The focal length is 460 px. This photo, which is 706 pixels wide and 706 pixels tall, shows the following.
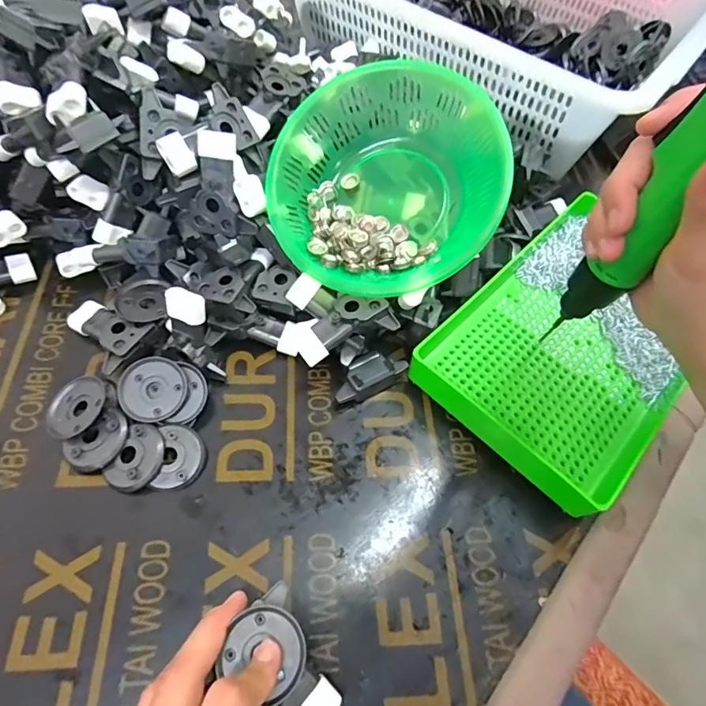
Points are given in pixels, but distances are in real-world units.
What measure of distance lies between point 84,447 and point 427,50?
1.403 feet

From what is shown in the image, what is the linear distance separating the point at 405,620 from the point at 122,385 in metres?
0.23

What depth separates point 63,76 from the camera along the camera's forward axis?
29.2 cm

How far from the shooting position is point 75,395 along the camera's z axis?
0.30 m

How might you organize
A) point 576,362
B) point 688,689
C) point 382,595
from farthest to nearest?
point 688,689
point 576,362
point 382,595

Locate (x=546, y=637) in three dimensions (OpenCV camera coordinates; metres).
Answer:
(0.109, 0.160, 0.258)

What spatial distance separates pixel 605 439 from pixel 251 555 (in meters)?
0.25

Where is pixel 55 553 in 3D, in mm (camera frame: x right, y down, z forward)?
(-175, 118, 270)

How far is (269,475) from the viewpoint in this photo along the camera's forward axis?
299 mm

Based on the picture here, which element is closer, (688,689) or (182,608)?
(182,608)

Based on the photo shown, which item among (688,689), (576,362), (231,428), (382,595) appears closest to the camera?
(382,595)

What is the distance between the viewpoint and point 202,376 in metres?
0.32

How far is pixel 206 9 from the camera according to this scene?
0.36m

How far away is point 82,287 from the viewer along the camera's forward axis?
365mm

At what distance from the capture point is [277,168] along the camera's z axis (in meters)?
0.32

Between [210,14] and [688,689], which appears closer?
[210,14]

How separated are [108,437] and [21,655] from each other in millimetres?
119

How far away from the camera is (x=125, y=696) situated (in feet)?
0.77

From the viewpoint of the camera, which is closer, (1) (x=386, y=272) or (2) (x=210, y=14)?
(1) (x=386, y=272)

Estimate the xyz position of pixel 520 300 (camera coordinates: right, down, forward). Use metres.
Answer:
(0.137, -0.043, 0.374)

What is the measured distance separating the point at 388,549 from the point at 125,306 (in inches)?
9.64

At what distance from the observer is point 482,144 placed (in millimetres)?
305

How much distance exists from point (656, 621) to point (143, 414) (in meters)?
1.11
